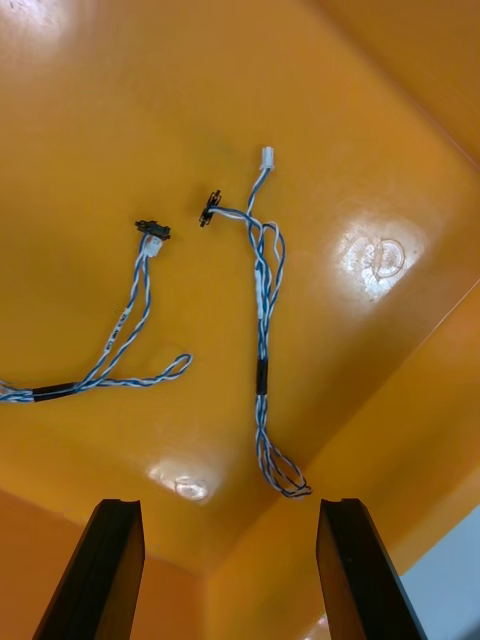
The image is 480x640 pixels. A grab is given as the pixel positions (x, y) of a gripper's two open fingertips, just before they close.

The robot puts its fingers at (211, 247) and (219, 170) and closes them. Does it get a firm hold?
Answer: Yes

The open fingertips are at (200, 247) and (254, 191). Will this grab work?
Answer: Yes

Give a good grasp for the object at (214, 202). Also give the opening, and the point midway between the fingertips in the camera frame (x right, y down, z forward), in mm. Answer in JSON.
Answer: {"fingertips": [[226, 250], [265, 192]], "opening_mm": 29, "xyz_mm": [6, -42, 169]}

